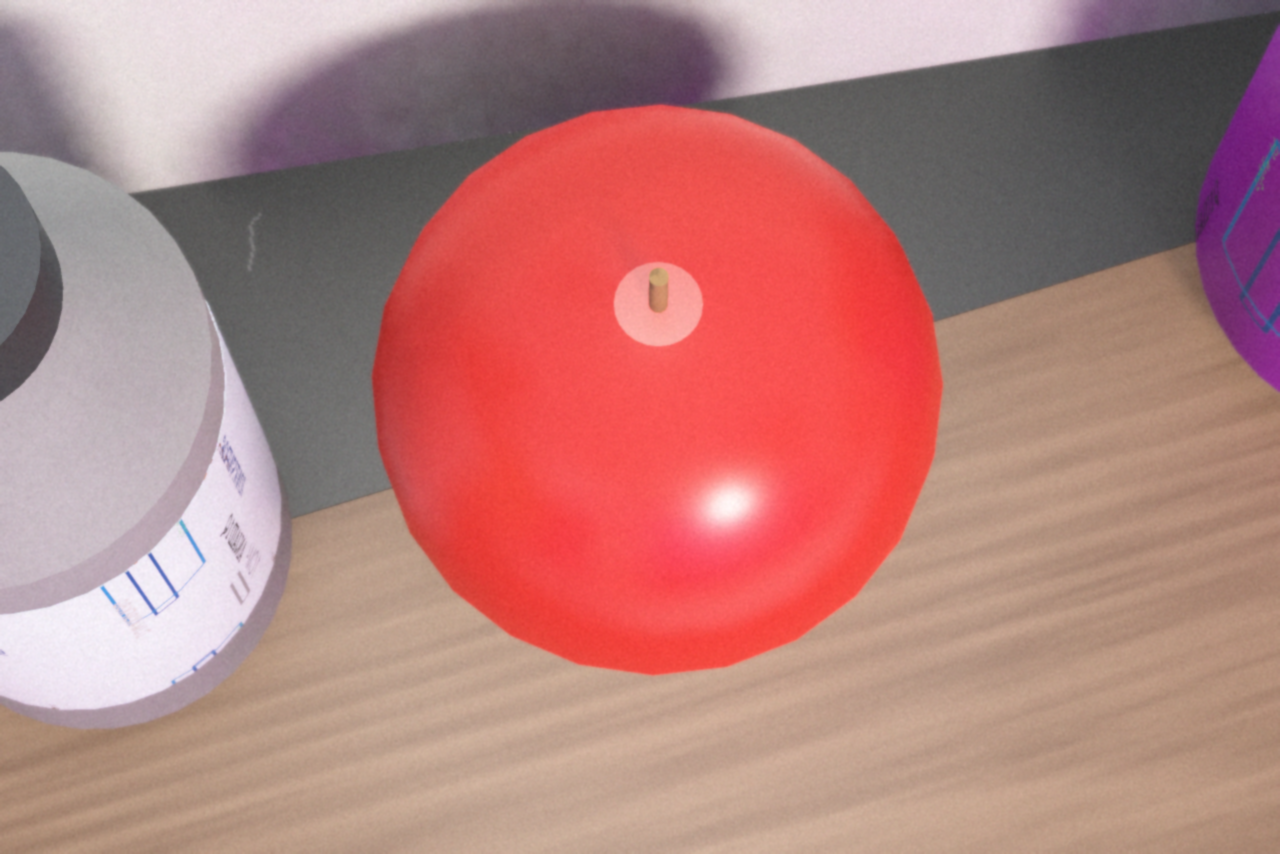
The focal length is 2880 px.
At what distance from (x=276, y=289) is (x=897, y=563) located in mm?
105

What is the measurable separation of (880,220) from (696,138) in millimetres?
29

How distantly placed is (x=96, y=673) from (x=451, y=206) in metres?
0.080

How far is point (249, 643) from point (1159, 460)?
140 millimetres

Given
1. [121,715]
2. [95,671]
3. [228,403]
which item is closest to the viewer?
[228,403]

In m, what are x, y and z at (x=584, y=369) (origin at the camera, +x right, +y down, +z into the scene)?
(-0.007, -0.007, 0.368)

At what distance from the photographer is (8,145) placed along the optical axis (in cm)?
42.7

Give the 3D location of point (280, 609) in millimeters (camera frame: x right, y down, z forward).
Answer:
(-54, 27, 433)

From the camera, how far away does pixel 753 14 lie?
0.428 m

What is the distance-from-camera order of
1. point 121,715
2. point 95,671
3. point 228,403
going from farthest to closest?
point 121,715, point 95,671, point 228,403

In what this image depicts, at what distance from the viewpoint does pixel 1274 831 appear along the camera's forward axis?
423mm

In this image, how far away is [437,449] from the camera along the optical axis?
378mm

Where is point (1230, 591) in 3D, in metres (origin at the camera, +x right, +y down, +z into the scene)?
(0.089, 0.025, 0.433)

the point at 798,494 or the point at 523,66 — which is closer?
the point at 798,494

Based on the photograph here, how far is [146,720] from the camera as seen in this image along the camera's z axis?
42.6 centimetres

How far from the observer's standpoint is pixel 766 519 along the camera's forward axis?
1.218 ft

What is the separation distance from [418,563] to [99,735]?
54 millimetres

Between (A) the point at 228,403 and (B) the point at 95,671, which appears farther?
(B) the point at 95,671

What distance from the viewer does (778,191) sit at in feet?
1.246

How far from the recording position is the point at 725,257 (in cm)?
37.2

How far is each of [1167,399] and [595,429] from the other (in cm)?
11.5

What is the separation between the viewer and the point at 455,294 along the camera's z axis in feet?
1.240

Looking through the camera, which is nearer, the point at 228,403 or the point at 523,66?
the point at 228,403
